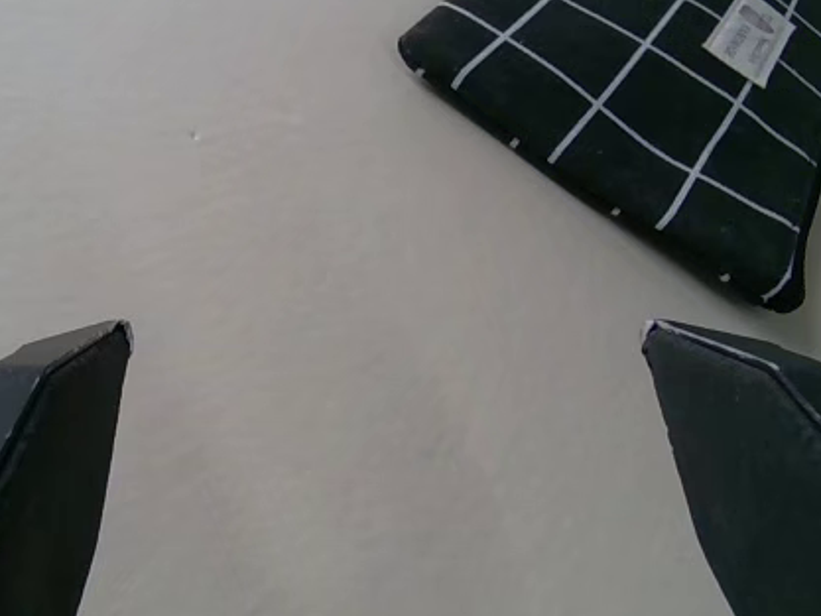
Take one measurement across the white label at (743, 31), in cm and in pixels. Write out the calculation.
Physical size ≈ 2.3 cm
Edges: (724, 18), (778, 54)
Size in pixels = √((778 − 724)² + (54 − 18)²) = 65 px
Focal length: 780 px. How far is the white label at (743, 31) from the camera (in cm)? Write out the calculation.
Distance from the camera = focal length × physical size ÷ size in pixels = 780 × 2.3 ÷ 65 = 27.6 cm
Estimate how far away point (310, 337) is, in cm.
17.5
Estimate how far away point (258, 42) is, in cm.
22.4
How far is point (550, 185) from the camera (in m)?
0.226
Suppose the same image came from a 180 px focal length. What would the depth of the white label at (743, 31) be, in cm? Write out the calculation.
Distance from the camera = focal length × physical size ÷ size in pixels = 180 × 2.3 ÷ 65 = 6.4 cm
